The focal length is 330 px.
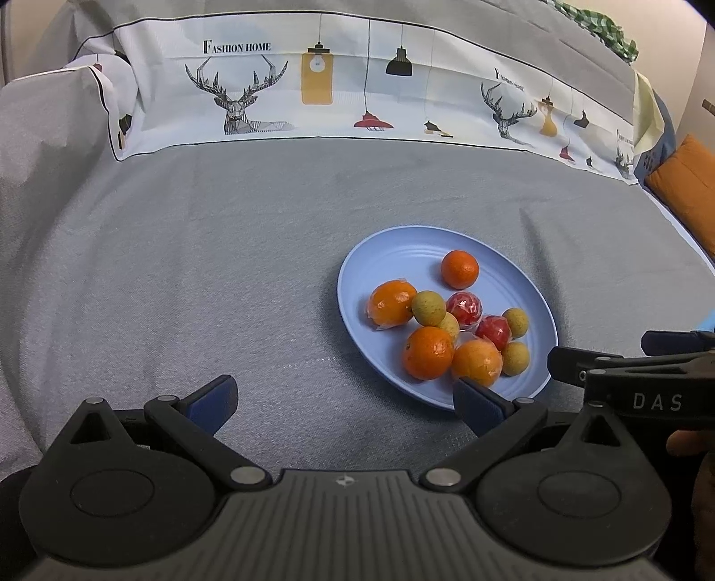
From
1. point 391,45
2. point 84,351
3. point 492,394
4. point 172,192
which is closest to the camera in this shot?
point 492,394

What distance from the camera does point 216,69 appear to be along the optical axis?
1.516ft

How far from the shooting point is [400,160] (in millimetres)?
488

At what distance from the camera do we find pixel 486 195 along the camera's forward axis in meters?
0.46

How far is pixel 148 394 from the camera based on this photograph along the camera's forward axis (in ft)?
0.62

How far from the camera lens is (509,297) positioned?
1.003 ft

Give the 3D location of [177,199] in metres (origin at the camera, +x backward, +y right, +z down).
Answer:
(-0.343, -0.201, -0.117)

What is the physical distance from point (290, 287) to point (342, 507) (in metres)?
0.24

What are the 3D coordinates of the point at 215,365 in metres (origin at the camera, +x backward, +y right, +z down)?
(-0.217, -0.093, 0.047)

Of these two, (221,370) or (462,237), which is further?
(462,237)

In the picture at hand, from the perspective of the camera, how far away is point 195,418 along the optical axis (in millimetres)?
99

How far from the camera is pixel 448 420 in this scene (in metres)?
0.21

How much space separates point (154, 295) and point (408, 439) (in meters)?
0.23

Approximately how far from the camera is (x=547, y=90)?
637mm

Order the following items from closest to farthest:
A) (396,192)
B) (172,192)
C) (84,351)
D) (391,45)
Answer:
(84,351), (172,192), (396,192), (391,45)

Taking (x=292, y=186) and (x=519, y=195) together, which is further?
(x=519, y=195)

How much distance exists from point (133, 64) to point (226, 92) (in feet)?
0.64

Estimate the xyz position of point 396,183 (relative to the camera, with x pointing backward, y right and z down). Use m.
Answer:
(-0.435, 0.066, -0.158)

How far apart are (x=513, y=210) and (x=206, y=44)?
60.2 cm

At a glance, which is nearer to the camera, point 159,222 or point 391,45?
point 159,222

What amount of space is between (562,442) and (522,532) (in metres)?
0.03

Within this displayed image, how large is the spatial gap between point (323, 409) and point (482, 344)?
0.393 feet

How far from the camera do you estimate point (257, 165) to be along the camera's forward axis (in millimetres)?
420
